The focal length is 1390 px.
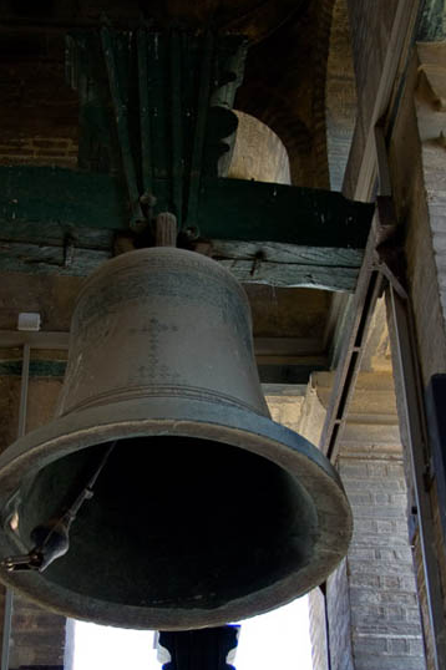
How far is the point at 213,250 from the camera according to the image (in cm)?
662

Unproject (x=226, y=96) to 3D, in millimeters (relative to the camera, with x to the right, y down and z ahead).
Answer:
(14, -1224, 7195)

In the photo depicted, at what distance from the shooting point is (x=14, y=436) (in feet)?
30.0

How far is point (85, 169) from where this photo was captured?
23.0 feet

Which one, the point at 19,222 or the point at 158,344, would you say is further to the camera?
the point at 19,222

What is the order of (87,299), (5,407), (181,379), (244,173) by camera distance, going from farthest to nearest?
(244,173) > (5,407) > (87,299) > (181,379)

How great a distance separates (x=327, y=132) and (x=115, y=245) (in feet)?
15.7

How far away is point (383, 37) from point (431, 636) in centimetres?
373

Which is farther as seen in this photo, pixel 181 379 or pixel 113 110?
pixel 113 110

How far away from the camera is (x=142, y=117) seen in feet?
22.4

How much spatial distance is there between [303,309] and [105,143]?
3389 millimetres

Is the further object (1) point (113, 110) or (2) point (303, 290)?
(2) point (303, 290)

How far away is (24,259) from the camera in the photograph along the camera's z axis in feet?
22.5

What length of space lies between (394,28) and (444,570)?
10.4 ft

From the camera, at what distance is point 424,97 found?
734 cm

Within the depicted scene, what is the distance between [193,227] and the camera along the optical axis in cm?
613

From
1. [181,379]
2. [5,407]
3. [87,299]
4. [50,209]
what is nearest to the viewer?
[181,379]

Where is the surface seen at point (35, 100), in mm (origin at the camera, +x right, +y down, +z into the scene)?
(-1546, -1934, 11456)

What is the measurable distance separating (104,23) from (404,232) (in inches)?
77.0

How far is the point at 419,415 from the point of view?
21.7 feet

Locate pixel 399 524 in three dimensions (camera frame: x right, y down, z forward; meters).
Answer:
(1.16, 1.26, 9.18)

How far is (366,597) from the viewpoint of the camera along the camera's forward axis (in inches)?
346

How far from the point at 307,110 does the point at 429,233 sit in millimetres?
4639
